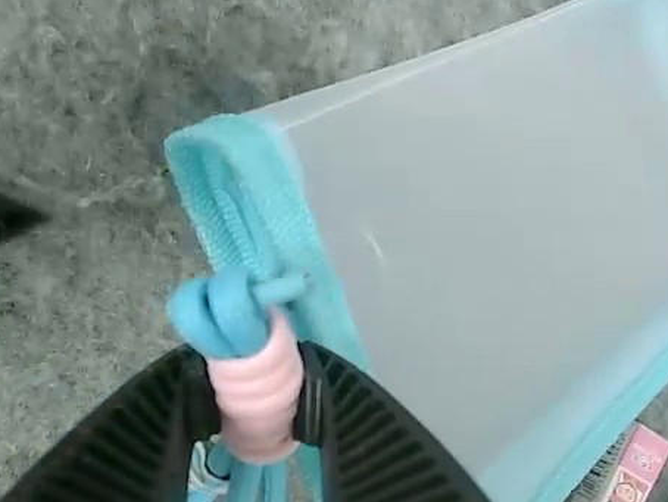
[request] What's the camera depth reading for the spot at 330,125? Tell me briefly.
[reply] Looks like 22.2 cm.
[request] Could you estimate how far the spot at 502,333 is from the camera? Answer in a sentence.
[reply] It's roughly 23.3 cm from the lens.
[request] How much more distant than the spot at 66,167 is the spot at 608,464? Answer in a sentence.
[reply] The spot at 608,464 sits 3.8 cm further back.
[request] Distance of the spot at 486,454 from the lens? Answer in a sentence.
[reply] It's about 22.7 cm away.
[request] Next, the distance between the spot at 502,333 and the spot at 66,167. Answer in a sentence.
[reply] It's about 15.7 cm.
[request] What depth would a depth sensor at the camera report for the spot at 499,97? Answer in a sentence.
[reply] The spot at 499,97 sits about 24.2 cm away.
